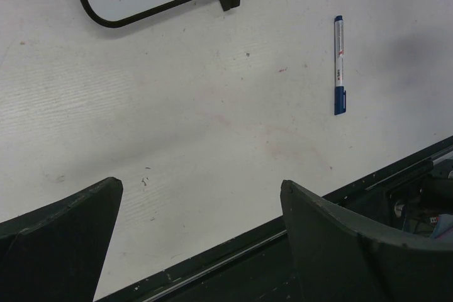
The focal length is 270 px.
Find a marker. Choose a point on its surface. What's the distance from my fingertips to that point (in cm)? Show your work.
Where the fingertips would meet: at (199, 185), depth: about 14.9 cm
Marker: at (340, 94), depth: about 39.9 cm
Forward = object depth - fingertip depth = 39.9 - 14.9 = 25.0 cm
Right of the fingertips: about 20.0 cm
Down from the fingertips: about -10.6 cm
Distance = sqrt(forward^2 + right^2 + down^2) = sqrt(25.0^2 + 20.0^2 + (-10.6)^2) = 33.7 cm
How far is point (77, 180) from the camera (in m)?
0.277
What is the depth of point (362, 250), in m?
0.069
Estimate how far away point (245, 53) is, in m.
0.340
